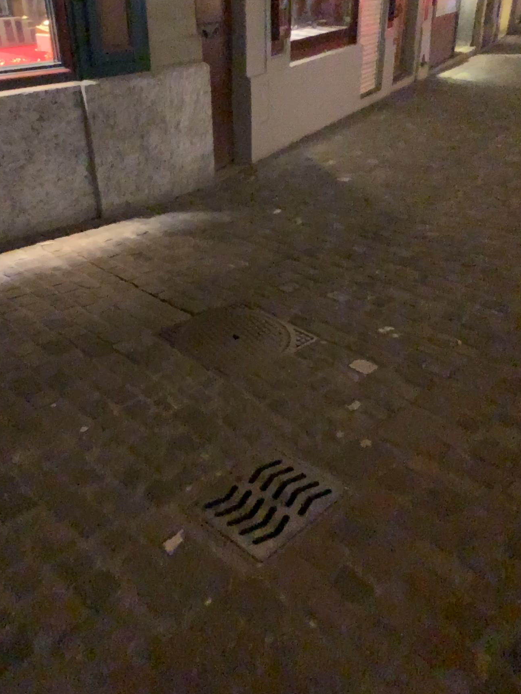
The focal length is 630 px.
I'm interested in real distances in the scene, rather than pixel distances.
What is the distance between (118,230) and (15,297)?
3.24ft

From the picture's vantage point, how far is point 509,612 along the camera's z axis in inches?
58.8

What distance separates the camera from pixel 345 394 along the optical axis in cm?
235

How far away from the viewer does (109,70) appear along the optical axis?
3678 millimetres

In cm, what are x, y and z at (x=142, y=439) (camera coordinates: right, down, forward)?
(-39, 31, 208)

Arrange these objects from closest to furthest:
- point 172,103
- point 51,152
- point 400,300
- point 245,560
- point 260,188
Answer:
point 245,560, point 400,300, point 51,152, point 172,103, point 260,188

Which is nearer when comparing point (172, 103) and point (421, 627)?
point (421, 627)

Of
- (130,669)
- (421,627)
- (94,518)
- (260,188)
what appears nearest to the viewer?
(130,669)

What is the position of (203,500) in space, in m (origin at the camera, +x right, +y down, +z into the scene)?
(-0.17, 0.45, 1.84)

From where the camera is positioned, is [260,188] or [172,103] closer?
[172,103]

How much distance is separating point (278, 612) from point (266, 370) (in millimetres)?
1124

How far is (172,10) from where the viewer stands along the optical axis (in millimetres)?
3970

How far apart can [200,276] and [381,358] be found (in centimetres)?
112

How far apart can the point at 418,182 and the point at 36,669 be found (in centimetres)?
427

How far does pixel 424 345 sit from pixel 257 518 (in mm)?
1224

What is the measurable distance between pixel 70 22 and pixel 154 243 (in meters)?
1.27

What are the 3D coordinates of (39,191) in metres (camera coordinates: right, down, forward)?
(-1.27, -0.89, 3.61)

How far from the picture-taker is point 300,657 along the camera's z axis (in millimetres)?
1392

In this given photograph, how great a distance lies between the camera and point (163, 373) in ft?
8.00

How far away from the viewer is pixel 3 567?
1599mm

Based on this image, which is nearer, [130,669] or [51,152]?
[130,669]

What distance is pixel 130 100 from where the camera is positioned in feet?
12.5

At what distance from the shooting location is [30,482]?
1890 millimetres
